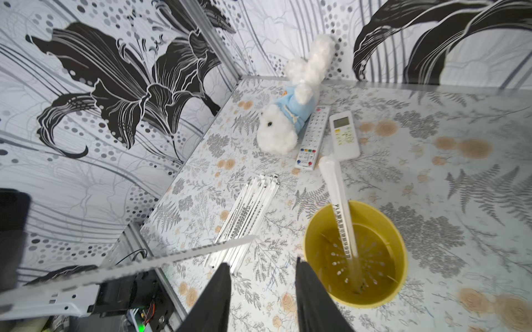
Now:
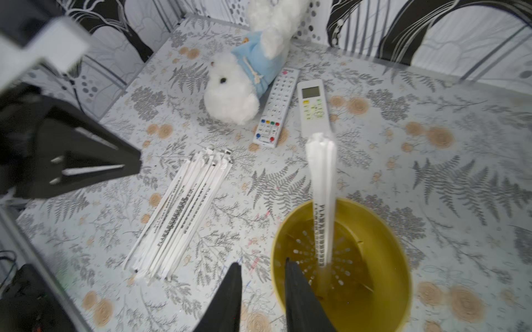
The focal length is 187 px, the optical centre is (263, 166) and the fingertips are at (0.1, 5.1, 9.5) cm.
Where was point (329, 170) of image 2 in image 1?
[336, 182]
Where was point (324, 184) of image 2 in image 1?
[335, 192]
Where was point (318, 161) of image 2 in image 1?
[327, 176]
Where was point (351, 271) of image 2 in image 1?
[383, 272]
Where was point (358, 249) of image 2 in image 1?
[387, 251]
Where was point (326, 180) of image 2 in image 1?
[336, 189]
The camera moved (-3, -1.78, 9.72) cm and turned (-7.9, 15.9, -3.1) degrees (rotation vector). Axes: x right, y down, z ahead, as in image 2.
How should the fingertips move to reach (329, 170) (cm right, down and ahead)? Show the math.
Match in image 1: (336, 182)
Lens distortion: small
Corrected for the turn = (336, 182) rotated by (7.9, -15.9, 3.1) degrees = (280, 158)
Parallax in x = 280 - 329 = -49 px
Pixels from centre = 280 - 263 = 17 px
Depth = (focal length × move right - pixels from centre × move ahead) / parallax = (187 × (-3) - 17 × 9.72) / (-49) = (-561 - 165.24) / (-49) = -726.24 / (-49) = 14.8 cm
Right of the camera = (x - centre x) × depth / focal length = (329 - 263) × 14.8 / 187 = 5.2 cm
Down from the camera = (y - centre y) × depth / focal length = (170 - 166) × 14.8 / 187 = 0.3 cm
Offset = (right, down, depth) - fingertips = (5.2, 0.3, 14.8) - (0.1, 5.1, 9.5) = (5.1, -4.8, 5.3) cm
Is that point where the fingertips would close? no
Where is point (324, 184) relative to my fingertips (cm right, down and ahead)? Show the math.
Match in image 1: (335, 192)
Lens distortion: small
Corrected for the turn = (335, 192) rotated by (7.9, -15.9, 3.1) degrees = (279, 167)
Parallax in x = 279 - 324 = -45 px
Pixels from centre = 279 - 263 = 16 px
Depth = (focal length × move right - pixels from centre × move ahead) / parallax = (187 × (-3) - 16 × 9.72) / (-45) = (-561 - 155.52) / (-45) = -716.52 / (-45) = 15.9 cm
Right of the camera = (x - centre x) × depth / focal length = (324 - 263) × 15.9 / 187 = 5.2 cm
Down from the camera = (y - centre y) × depth / focal length = (184 - 166) × 15.9 / 187 = 1.5 cm
Offset = (right, down, depth) - fingertips = (5.2, 1.5, 15.9) - (0.1, 5.1, 9.5) = (5.1, -3.6, 6.4) cm
Is that point where the fingertips would close? no
